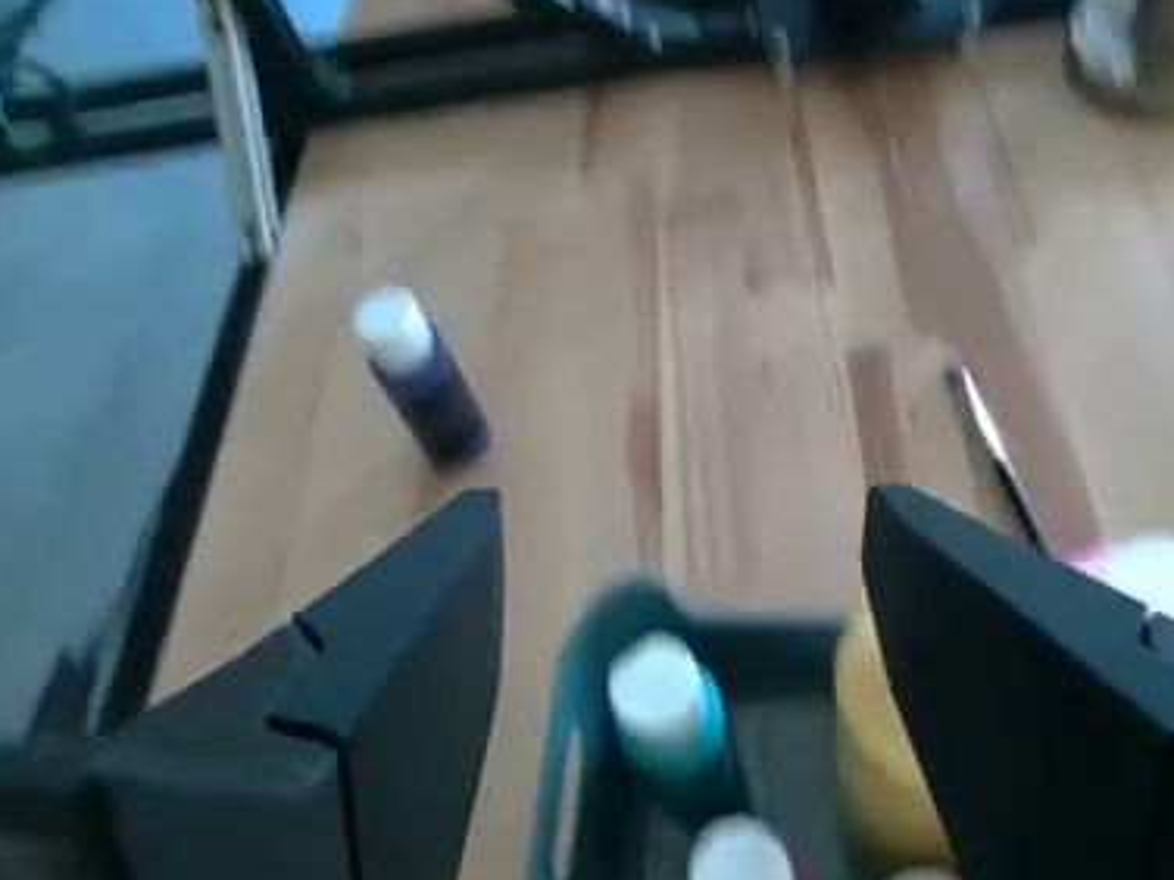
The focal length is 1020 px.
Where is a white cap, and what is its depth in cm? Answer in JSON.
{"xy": [757, 865], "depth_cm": 26.1}
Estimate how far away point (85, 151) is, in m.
0.69
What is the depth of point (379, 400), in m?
0.51
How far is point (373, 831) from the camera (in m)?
0.06
